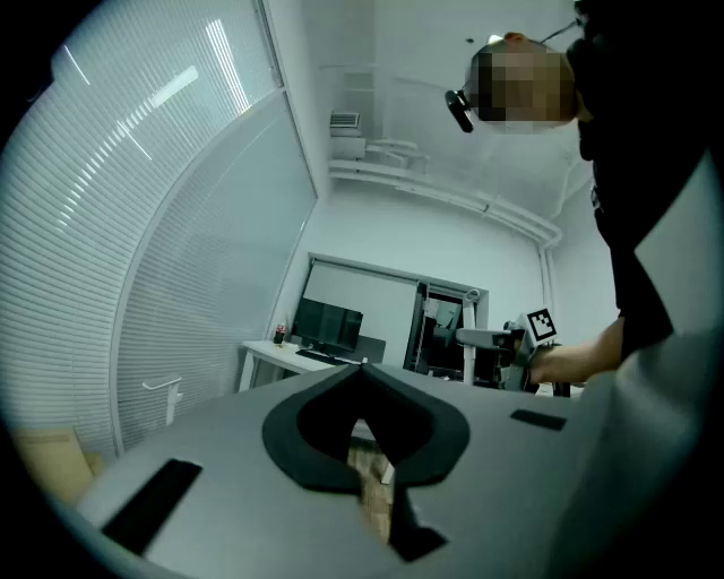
The spot at <333, 149> is how far from the spot at <498, 175> in feet?
7.0
Could you figure out which of the spot at <487, 179> and the spot at <496, 226> is farther away?
spot at <496, 226>
How far is the spot at <498, 175> from me, looking through this camera in feet?
5.3
please estimate depth for the spot at <412, 158>
Measure in feet.
5.8
From where this photo was taken, how far away is the spot at <411, 335> in feet?
5.9
